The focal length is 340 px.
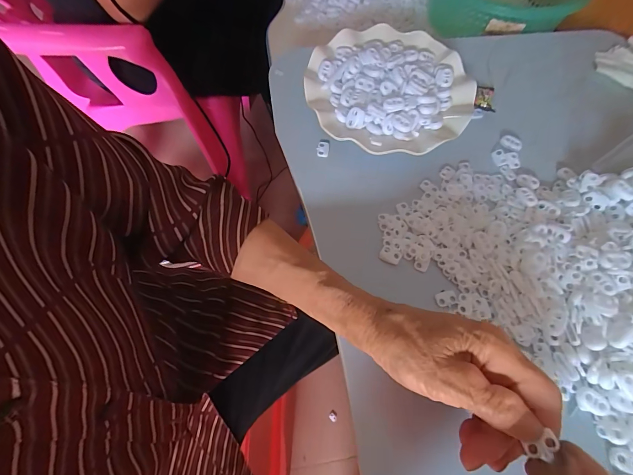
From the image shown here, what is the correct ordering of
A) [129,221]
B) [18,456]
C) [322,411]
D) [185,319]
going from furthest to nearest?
[322,411]
[185,319]
[129,221]
[18,456]

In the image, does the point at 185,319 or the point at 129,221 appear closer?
the point at 129,221

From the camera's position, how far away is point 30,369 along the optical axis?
0.565 feet

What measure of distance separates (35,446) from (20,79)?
198 millimetres

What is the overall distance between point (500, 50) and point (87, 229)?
1.614 feet

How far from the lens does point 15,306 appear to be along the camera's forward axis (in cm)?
17.7

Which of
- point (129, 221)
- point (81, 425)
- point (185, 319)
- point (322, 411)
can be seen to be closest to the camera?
point (81, 425)

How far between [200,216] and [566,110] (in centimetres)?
43.3

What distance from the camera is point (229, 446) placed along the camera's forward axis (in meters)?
0.380

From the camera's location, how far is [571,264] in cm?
28.5

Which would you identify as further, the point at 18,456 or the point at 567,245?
the point at 567,245

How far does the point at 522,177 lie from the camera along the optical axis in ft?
1.118

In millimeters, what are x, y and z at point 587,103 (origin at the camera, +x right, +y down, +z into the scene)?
(320, -158, 399)

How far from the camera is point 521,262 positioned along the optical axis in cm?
29.3

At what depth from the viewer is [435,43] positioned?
38.9 centimetres

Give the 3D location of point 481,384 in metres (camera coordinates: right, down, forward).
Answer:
(0.092, 0.082, 0.189)

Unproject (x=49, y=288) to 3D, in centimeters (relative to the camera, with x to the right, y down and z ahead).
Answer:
(-15.9, 3.1, 20.1)

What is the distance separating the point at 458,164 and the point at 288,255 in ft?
0.683

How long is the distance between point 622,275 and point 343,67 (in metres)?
0.324

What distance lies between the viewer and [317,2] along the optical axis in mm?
566

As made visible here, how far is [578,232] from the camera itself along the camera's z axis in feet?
0.993

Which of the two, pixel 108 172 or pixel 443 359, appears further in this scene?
pixel 108 172

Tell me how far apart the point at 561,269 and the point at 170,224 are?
13.10 inches
